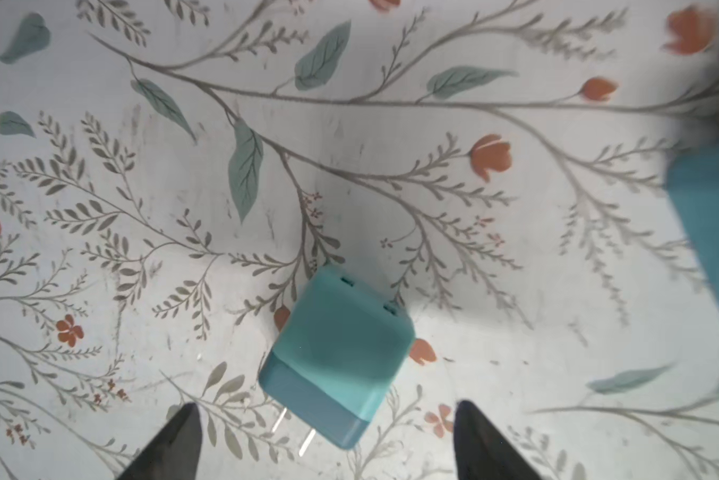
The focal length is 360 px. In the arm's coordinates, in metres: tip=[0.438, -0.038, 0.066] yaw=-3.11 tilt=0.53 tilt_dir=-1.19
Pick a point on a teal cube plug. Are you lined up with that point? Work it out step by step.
Teal cube plug: pixel (336, 355)
Spot straight below the gripper: (338, 383)
Error right in the picture: about -0.001 m
Error up in the picture: about 0.009 m
Picture right, in the arm's axes = (cos(yaw), sin(yaw)) = (cos(-3.11), sin(-3.11)) = (-1.000, -0.032)
Picture up, in the arm's axes = (-sin(yaw), cos(yaw)) = (0.032, -1.000)
Move = error right * picture right + error up * picture up = -0.001 * (-1.000, -0.032) + 0.009 * (0.032, -1.000) = (0.001, -0.009) m
New position = tip + move = (0.438, -0.038) + (0.001, -0.009) = (0.439, -0.047) m
Distance to move = sqrt(0.001^2 + (-0.009)^2) = 0.009 m
Lined up (within 0.02 m)? 0.009 < 0.02, so yes
